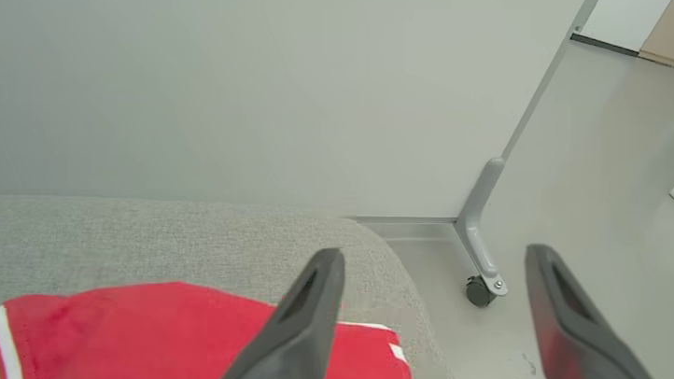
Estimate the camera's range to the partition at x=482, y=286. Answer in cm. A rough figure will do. 88 centimetres
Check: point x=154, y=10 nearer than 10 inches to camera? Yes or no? no
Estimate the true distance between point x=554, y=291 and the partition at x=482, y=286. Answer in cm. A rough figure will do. 86 centimetres
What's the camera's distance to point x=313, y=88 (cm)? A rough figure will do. 70 centimetres
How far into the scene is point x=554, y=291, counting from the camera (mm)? 82 millimetres
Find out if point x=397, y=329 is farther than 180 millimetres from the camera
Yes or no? yes
